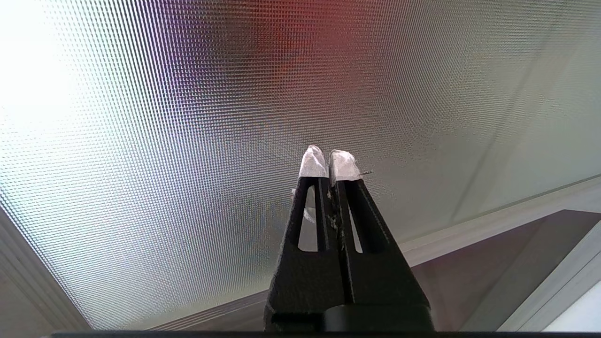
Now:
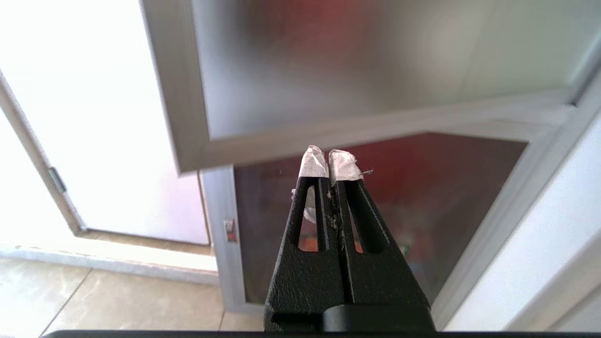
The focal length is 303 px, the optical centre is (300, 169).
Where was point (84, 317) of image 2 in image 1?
out of view
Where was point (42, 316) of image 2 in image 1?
out of view
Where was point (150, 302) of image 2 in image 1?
out of view
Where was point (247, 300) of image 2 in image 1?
out of view
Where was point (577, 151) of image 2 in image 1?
out of view
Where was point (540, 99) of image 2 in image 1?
out of view
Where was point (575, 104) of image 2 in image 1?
out of view
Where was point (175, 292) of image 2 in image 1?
out of view
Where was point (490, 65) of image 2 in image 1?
out of view
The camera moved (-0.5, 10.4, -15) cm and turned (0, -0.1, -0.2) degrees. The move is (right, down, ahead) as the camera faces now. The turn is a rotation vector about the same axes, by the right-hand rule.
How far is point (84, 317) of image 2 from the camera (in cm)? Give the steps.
In image 1: out of view, so can't triangulate
Depth ≈ 112.4 cm
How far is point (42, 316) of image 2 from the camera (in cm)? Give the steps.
In image 1: out of view, so can't triangulate
Depth ≈ 112.0 cm
